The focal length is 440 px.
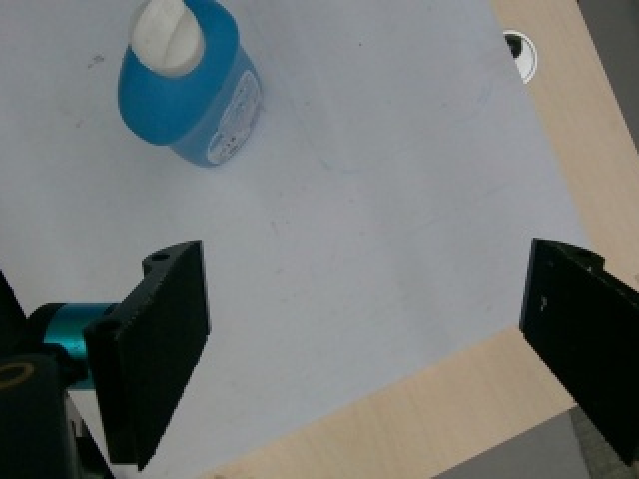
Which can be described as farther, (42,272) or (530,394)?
(530,394)

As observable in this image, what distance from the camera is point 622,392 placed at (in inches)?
2.89

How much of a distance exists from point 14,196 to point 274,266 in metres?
0.238

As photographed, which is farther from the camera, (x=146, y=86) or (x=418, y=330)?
(x=418, y=330)

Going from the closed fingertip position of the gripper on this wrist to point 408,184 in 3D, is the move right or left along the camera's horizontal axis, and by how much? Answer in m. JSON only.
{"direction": "right", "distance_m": 0.073}

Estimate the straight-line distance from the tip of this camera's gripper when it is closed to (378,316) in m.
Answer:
0.306

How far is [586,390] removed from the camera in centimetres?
8.3

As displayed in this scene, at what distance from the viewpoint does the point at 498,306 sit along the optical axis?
0.414 metres

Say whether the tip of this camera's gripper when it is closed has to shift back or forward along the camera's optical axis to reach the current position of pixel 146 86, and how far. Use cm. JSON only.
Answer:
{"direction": "forward", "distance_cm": 10.7}

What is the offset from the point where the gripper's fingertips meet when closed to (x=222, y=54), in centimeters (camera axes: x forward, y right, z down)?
(11.4, -5.9, -10.3)

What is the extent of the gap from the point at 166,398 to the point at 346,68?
363mm

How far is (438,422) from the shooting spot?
43.0 cm

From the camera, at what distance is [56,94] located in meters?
0.378

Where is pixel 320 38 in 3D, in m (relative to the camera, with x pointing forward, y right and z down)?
(0.386, 0.001, -0.179)

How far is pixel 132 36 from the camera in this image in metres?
0.197

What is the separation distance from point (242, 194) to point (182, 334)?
312 millimetres

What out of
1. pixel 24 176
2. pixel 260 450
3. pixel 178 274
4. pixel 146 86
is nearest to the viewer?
pixel 178 274

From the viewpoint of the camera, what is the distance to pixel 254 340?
40.2 centimetres

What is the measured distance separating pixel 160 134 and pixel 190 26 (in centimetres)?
6.3

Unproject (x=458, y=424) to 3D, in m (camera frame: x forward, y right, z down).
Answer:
(0.432, 0.138, 0.184)

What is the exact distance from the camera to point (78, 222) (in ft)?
1.268

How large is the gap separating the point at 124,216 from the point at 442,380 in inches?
13.31

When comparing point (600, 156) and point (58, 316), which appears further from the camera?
point (600, 156)

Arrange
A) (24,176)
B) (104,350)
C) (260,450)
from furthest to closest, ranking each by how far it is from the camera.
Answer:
(260,450), (24,176), (104,350)

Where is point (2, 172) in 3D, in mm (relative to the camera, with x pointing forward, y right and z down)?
(380, -280, -59)

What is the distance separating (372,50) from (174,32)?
237 millimetres

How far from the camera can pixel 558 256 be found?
0.090 meters
